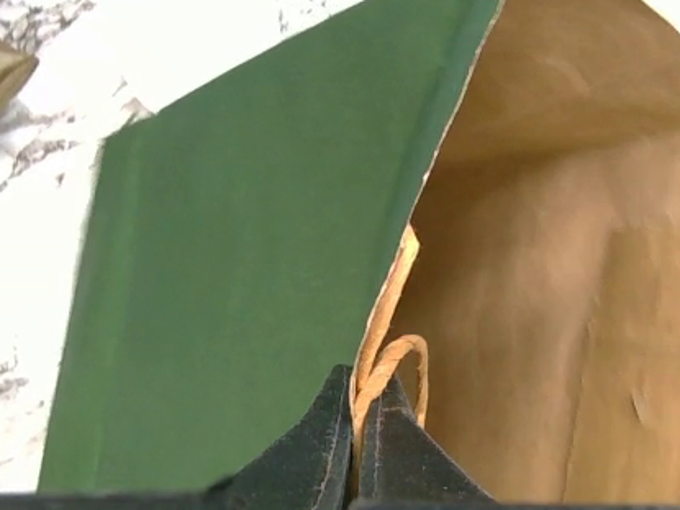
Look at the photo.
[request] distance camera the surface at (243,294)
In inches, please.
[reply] 7.1
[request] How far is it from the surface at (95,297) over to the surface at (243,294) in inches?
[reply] 4.9
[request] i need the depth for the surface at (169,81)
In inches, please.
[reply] 16.3
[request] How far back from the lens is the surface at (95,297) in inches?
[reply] 11.0
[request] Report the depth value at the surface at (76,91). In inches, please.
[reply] 16.0
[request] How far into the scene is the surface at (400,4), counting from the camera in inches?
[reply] 5.9
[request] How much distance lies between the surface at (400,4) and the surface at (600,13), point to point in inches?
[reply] 1.8
